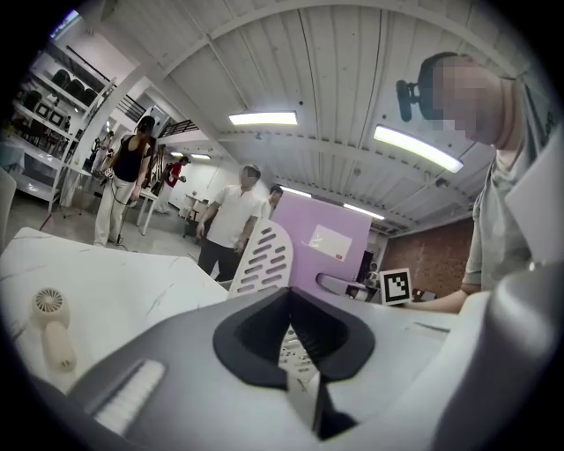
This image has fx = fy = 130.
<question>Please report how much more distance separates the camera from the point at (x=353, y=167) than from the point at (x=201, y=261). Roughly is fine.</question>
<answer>128 cm</answer>
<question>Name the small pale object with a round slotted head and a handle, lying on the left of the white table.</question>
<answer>A handheld fan</answer>
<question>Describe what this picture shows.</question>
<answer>A fisheye view from a gripper over a white table shows a handheld fan, a purple panel and several people in a bright workshop-like room with shelves.</answer>
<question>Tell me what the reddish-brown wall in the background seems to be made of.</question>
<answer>Brick</answer>
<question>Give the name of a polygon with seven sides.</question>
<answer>A heptagon</answer>
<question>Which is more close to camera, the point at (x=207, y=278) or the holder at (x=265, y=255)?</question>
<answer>the holder at (x=265, y=255)</answer>
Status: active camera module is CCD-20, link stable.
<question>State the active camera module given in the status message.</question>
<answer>The active camera module is CCD-20.</answer>
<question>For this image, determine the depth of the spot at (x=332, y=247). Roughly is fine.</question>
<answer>29 cm</answer>
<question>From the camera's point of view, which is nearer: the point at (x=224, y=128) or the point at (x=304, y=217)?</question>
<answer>the point at (x=304, y=217)</answer>
